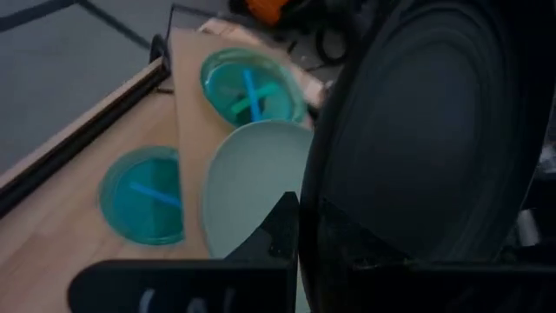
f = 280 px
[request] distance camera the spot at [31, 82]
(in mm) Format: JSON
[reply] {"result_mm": 1218}
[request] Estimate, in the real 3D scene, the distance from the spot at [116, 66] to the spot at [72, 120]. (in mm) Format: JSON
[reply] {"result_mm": 398}
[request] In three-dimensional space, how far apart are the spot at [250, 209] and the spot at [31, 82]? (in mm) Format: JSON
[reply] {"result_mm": 1461}
